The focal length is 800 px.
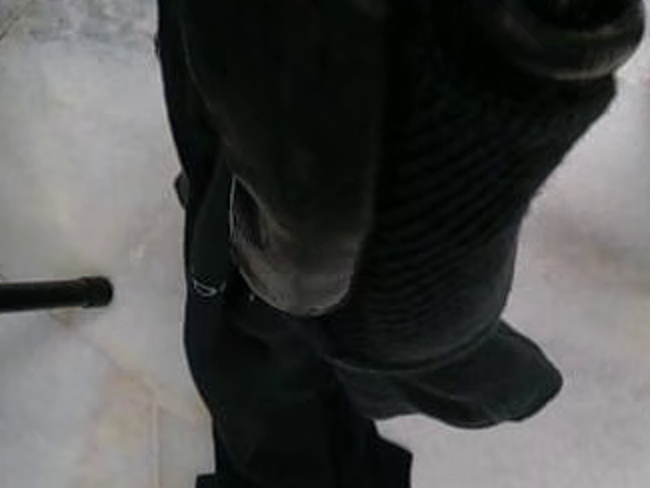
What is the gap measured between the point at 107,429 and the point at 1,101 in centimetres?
25.9

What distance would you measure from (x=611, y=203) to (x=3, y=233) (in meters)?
0.464

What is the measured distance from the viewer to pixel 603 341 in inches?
23.95

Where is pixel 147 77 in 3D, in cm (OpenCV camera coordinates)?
(-13.3, -12.3, 62.1)

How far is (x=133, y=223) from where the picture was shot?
0.611 metres

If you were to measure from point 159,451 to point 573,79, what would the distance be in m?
0.565

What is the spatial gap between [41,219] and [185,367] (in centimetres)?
15.5

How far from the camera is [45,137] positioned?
619 millimetres

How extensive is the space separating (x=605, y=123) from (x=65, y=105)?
40.8cm

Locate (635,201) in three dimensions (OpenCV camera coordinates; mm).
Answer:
(239, -33, 615)

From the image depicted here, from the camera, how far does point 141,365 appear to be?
0.603 meters

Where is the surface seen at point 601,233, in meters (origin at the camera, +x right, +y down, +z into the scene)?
(0.213, -0.009, 0.614)

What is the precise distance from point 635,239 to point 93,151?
1.373 feet

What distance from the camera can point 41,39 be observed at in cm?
62.4

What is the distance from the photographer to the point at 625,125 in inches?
24.27

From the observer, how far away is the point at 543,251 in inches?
24.09

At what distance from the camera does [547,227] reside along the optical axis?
613mm

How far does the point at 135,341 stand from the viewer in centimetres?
60.5
